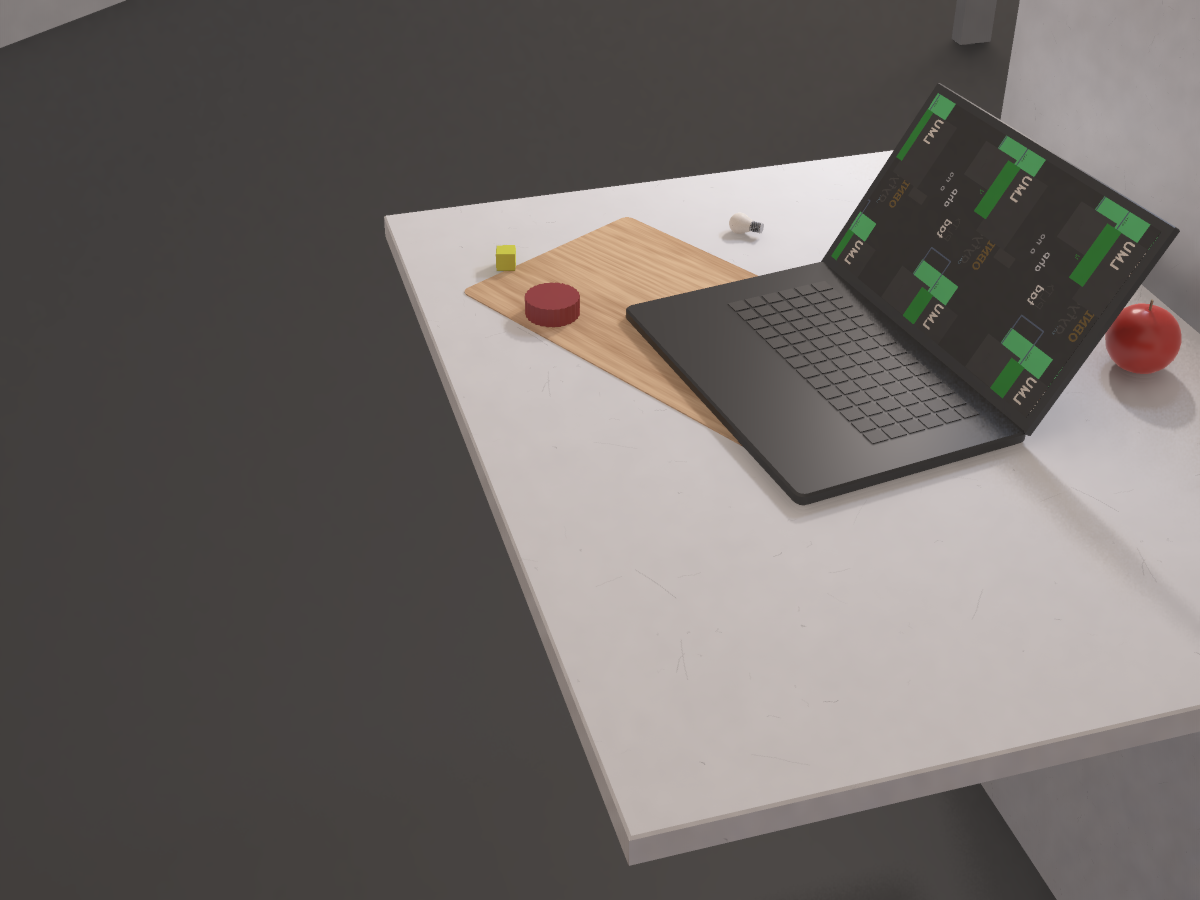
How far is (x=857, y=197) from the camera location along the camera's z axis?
1745 millimetres

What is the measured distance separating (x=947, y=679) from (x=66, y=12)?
14.415 ft

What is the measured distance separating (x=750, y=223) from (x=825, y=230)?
0.09 m

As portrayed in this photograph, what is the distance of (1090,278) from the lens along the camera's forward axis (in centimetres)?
133.2

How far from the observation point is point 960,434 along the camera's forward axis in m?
1.34

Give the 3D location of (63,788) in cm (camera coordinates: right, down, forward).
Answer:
(-77.7, 49.0, 223.2)

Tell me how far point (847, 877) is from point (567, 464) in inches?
40.61

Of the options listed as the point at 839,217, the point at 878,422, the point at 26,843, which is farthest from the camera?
the point at 26,843

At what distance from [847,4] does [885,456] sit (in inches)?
154.43

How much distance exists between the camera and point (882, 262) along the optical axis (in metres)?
1.53

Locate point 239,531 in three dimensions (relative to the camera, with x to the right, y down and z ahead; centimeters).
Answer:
(-63.6, 14.4, 271.9)

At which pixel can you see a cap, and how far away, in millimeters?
(552,304), 1506 millimeters

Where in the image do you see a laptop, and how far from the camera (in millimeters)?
[917, 311], 1475 millimeters

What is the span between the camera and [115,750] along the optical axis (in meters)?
2.29

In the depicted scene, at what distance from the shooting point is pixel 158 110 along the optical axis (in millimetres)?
4229

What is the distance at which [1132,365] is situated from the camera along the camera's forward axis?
4.661 feet

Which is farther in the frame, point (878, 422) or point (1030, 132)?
point (1030, 132)

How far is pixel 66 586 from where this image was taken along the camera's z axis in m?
2.60

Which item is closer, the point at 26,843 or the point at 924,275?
the point at 924,275
